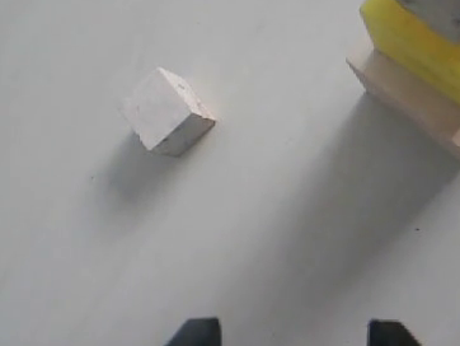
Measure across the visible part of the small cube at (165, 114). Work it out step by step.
Real span ≈ 5.3 cm
Edge pixels: (140, 82), (190, 146)
Apparent span = √((190 - 140)² + (146 - 82)²) = 81 px
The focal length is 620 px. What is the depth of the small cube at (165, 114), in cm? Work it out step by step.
Distance from the camera = focal length × real span / apparent span = 620 × 5.3 / 81 = 40.6 cm
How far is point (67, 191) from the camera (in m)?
0.46
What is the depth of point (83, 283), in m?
0.45
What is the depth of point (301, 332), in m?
0.41
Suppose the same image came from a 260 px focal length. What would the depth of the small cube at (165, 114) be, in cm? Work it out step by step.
Distance from the camera = focal length × real span / apparent span = 260 × 5.3 / 81 = 17.0 cm
